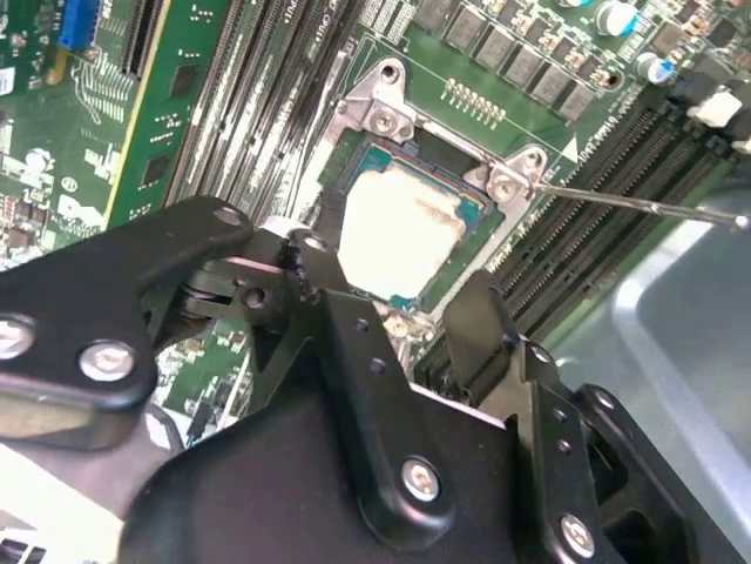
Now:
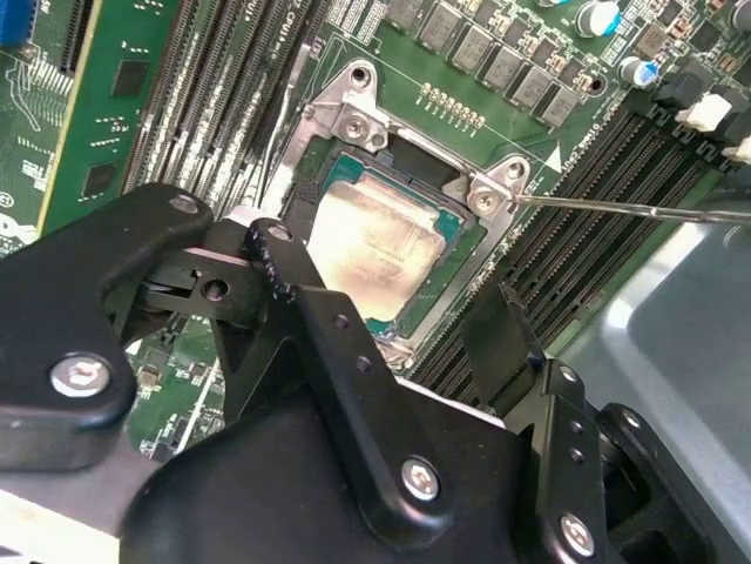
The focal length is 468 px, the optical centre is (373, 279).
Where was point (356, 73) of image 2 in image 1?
[385, 70]
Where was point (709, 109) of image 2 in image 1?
[719, 107]
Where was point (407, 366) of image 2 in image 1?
[428, 338]
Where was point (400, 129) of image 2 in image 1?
[426, 123]
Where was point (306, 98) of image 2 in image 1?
[339, 93]
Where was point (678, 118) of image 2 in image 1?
[689, 113]
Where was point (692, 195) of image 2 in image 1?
[704, 183]
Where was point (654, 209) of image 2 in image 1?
[654, 205]
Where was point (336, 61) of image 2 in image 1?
[367, 59]
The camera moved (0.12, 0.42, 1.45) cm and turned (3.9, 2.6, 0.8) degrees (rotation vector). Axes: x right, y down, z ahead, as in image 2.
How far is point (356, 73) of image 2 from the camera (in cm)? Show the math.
Same point in image 1: (385, 70)
Lens distortion: small
With the camera's turn undone = (385, 70) rotated by (-3.9, -2.6, -0.8) degrees = (361, 107)
Shift in y = 107 - 73 = 34 px
Pixels from centre = 107 - 279 = -172 px
Depth = (focal length * move down - pixels from centre * move ahead) / shift = (468 * 0.42 - (-172) * 1.45) / 34 = (196.56 - (-249.4)) / 34 = 445.96 / 34 = 13.1 cm
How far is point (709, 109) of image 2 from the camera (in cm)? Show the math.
Same point in image 1: (719, 107)
Lens distortion: small
With the camera's turn undone = (719, 107) rotated by (-3.9, -2.6, -0.8) degrees = (678, 143)
Shift in y = 143 - 109 = 34 px
Pixels from centre = 143 - 279 = -136 px
Depth = (focal length * move down - pixels from centre * move ahead) / shift = (468 * 0.42 - (-136) * 1.45) / 34 = (196.56 - (-197.2)) / 34 = 393.76 / 34 = 11.6 cm
